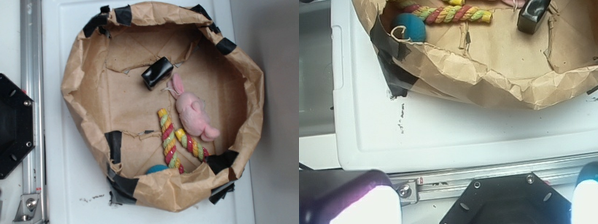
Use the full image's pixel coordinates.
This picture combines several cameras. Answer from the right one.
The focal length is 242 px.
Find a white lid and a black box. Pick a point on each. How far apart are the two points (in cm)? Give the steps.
White lid: at (497, 128), depth ≈ 29.1 cm
Black box: at (536, 8), depth ≈ 25.4 cm
Difference in the image plane ≈ 13.8 cm
Depth difference = 29.1 - 25.4 = 3.7 cm
Total distance = √(difference in the image plane² + depth difference²) = √(13.8² + 3.7²) = 14.3 cm
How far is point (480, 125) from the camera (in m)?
0.291
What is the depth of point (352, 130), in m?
0.294
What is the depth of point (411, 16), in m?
0.279
